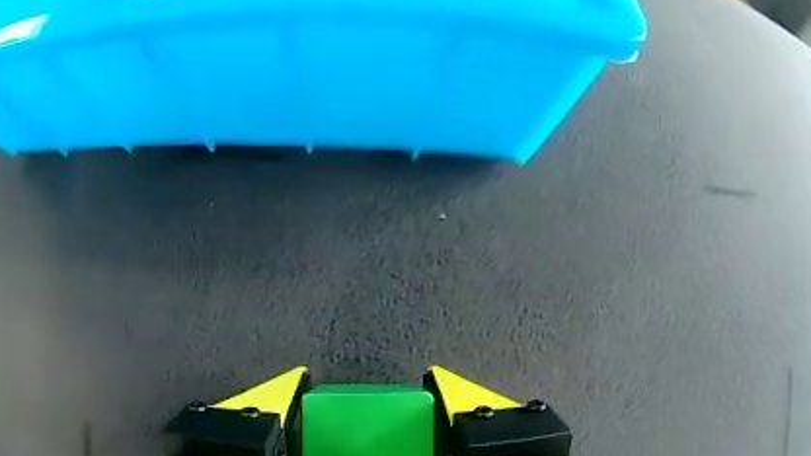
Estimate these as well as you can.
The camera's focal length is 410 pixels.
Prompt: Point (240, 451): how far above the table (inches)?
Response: 1.6 inches

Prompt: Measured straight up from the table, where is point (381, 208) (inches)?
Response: 0.0 inches

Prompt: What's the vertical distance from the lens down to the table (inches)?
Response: 4.8 inches

